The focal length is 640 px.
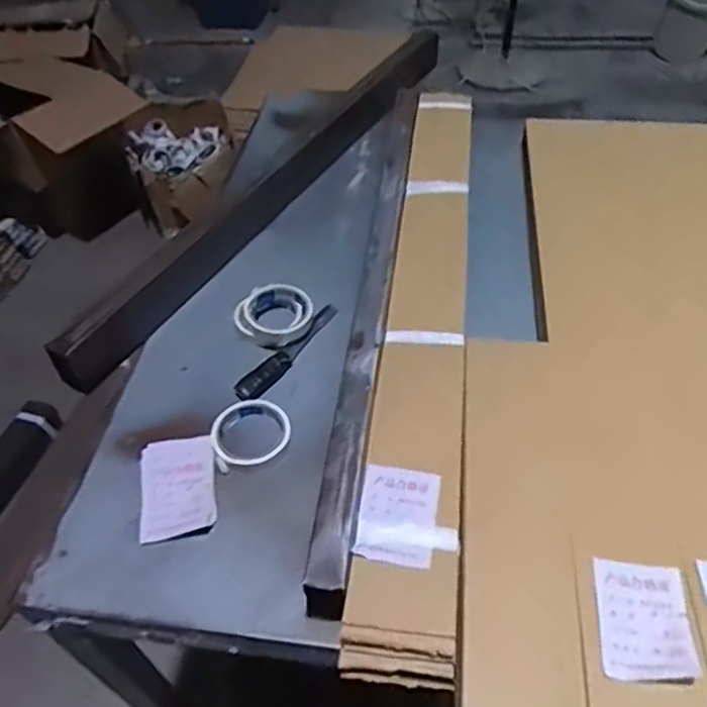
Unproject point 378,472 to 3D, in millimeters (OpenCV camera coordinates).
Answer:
(26, 124, 671)

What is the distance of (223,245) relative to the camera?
1.00 m

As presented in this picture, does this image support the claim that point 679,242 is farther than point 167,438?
Yes

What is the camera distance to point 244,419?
0.79 metres

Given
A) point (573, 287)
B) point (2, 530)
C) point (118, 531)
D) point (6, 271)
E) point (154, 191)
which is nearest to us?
point (118, 531)

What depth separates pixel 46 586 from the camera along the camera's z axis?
65.7cm

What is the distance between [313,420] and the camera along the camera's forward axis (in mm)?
746

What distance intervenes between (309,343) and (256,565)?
13.35 inches

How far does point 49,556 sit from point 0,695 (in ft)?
3.10

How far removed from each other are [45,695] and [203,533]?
98.2cm

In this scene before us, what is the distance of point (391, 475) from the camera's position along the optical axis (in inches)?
26.33

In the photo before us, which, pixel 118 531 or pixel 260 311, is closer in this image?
pixel 118 531

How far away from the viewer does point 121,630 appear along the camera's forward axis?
65.0cm

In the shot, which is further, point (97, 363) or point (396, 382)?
point (97, 363)

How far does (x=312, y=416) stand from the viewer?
75.1cm

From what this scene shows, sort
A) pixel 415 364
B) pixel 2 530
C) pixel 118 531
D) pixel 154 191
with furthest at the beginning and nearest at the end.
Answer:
1. pixel 154 191
2. pixel 2 530
3. pixel 415 364
4. pixel 118 531

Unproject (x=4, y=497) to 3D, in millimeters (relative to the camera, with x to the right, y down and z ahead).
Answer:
(-898, 371, 1654)

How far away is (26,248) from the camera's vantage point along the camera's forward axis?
2321 millimetres

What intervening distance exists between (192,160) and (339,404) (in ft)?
7.22

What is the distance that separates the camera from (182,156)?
271.9cm

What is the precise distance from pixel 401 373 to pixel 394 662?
0.32 metres

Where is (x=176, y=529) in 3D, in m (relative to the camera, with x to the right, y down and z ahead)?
(-0.191, 0.190, 0.693)

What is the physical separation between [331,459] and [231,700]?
48.8 centimetres
